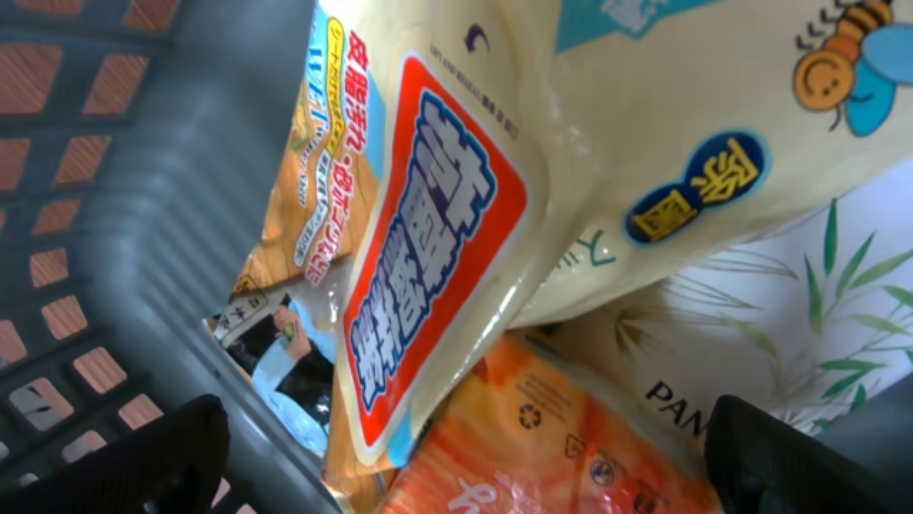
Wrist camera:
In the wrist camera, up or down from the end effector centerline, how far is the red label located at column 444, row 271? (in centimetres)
3.1 centimetres up.

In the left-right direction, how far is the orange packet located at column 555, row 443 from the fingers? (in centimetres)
2.1 centimetres right.

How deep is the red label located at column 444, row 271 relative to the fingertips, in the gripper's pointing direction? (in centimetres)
0.7 centimetres.

